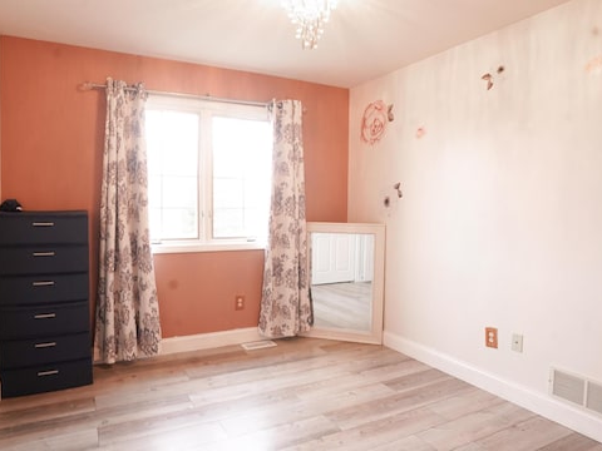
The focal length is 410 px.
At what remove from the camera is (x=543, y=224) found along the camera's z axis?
2.59m

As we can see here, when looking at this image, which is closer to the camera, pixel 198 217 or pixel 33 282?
pixel 33 282

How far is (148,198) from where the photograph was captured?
10.4 feet

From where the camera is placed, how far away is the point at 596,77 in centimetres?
234

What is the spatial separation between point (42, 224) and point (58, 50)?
133 cm

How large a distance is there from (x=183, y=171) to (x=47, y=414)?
199 centimetres

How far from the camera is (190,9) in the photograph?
244cm

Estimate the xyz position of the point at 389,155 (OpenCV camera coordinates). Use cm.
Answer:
(78, -62, 372)

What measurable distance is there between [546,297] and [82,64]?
11.7ft

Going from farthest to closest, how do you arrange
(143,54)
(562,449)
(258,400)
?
1. (143,54)
2. (258,400)
3. (562,449)

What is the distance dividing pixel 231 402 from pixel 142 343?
991 millimetres

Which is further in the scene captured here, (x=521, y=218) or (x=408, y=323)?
(x=408, y=323)

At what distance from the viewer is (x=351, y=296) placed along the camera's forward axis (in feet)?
12.8

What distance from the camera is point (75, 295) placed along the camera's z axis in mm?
2677

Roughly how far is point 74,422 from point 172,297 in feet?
4.06

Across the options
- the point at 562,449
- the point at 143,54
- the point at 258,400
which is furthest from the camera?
the point at 143,54

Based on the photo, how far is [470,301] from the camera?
120 inches

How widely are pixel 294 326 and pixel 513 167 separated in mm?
2184

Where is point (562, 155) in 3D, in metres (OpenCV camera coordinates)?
(1.52, -0.41, 2.49)

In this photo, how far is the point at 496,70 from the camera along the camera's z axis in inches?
112

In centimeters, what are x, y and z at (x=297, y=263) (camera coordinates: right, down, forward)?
(-3, 35, 377)

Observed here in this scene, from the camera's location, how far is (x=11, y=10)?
2.39m

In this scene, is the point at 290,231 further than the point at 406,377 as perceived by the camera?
Yes
